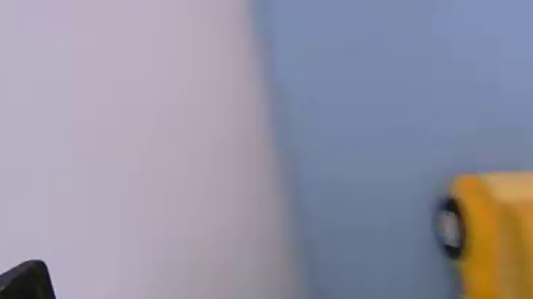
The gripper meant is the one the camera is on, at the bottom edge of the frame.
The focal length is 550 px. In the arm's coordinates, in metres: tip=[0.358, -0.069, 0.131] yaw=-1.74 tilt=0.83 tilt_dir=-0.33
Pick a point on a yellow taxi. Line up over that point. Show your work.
Yellow taxi: at (528, 285)
Spot straight below the gripper: (263, 294)
Error right in the picture ≈ 0.101 m
Error up in the picture ≈ 0.003 m
Picture right, in the arm's axes = (cos(yaw), sin(yaw)) = (cos(-1.74), sin(-1.74)) = (-0.168, -0.986)
Picture up, in the arm's axes = (-sin(yaw), cos(yaw)) = (0.986, -0.168)
Move = error right · picture right + error up · picture up = 0.101 · (-0.168, -0.986) + 0.003 · (0.986, -0.168) = (-0.014, -0.100) m
New position = tip + move = (0.358, -0.069) + (-0.014, -0.100) = (0.344, -0.169) m
Length of the move = √((-0.014)² + (-0.100)²) = 0.101 m
Already lined up (within 0.02 m)? 0.101 ≥ 0.02, so no
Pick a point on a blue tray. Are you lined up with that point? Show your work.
Blue tray: at (410, 62)
Spot straight below the gripper: (263, 294)
Error right in the picture ≈ 0.075 m
Error up in the picture ≈ 0.118 m
Picture right, in the arm's axes = (cos(yaw), sin(yaw)) = (cos(-1.74), sin(-1.74)) = (-0.168, -0.986)
Picture up, in the arm's axes = (-sin(yaw), cos(yaw)) = (0.986, -0.168)
Move = error right · picture right + error up · picture up = 0.075 · (-0.168, -0.986) + 0.118 · (0.986, -0.168) = (0.104, -0.094) m
New position = tip + move = (0.358, -0.069) + (0.104, -0.094) = (0.462, -0.163) m
Length of the move = √(0.104² + (-0.094)²) = 0.140 m
Lined up (within 0.02 m)? 0.140 ≥ 0.02, so no
